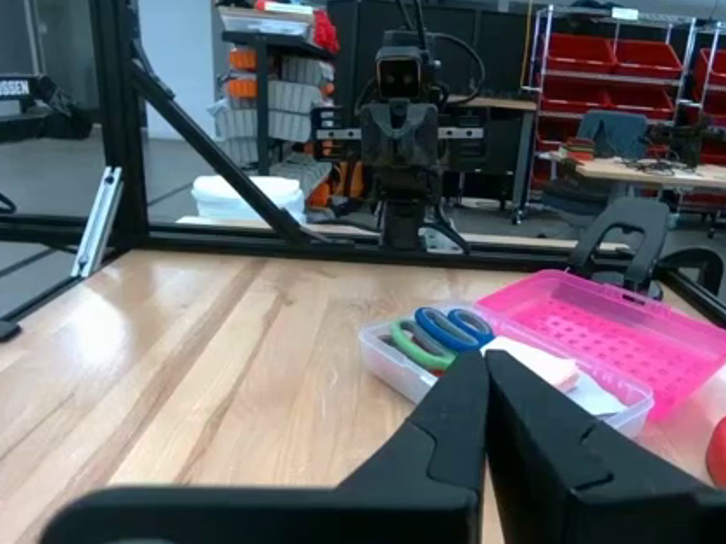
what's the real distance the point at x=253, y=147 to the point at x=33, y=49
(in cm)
Approximately 343.5 centimeters.
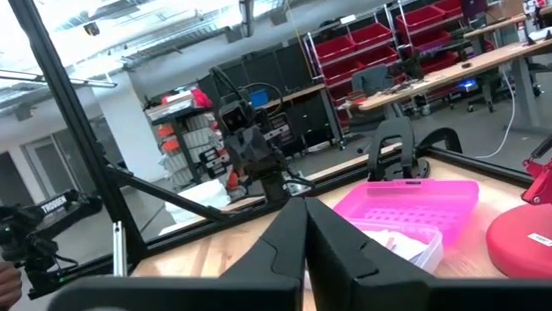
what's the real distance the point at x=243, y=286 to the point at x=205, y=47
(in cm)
Approximately 526.3 centimeters.
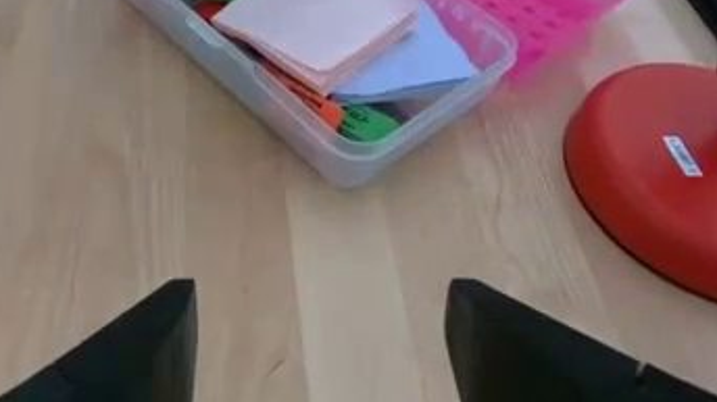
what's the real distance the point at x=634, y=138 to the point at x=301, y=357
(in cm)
Approximately 20.3 centimeters.
